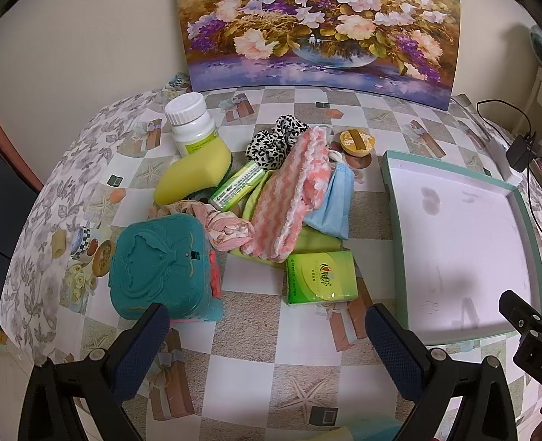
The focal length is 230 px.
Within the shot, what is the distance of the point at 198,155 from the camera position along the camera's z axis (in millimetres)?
254

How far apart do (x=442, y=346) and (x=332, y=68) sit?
0.500m

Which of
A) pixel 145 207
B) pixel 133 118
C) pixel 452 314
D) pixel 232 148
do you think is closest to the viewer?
pixel 452 314

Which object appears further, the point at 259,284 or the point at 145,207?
the point at 145,207

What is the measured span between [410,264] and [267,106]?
346mm

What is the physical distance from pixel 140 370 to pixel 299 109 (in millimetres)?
415

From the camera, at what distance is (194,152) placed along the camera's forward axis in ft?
0.888

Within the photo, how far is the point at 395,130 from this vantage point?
0.335m

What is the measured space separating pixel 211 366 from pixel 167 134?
1.254ft

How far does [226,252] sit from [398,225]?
0.615 feet

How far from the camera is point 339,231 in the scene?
0.224 m

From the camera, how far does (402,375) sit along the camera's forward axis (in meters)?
0.063

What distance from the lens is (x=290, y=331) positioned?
7.86 inches

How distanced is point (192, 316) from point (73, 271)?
0.245 metres

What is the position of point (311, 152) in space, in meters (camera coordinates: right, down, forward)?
(0.039, -0.066, 0.216)

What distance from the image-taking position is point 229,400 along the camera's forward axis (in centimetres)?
16.5

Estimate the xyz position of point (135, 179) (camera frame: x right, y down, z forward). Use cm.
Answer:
(-21.8, -7.1, 32.3)

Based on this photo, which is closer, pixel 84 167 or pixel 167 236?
pixel 167 236

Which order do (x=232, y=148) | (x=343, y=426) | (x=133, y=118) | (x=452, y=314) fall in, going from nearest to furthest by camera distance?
(x=343, y=426) < (x=452, y=314) < (x=232, y=148) < (x=133, y=118)

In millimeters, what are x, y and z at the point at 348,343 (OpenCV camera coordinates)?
(74, 115, 188)

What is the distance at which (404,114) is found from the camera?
0.361 metres

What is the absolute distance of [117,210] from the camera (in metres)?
0.291

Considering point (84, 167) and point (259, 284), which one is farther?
point (84, 167)
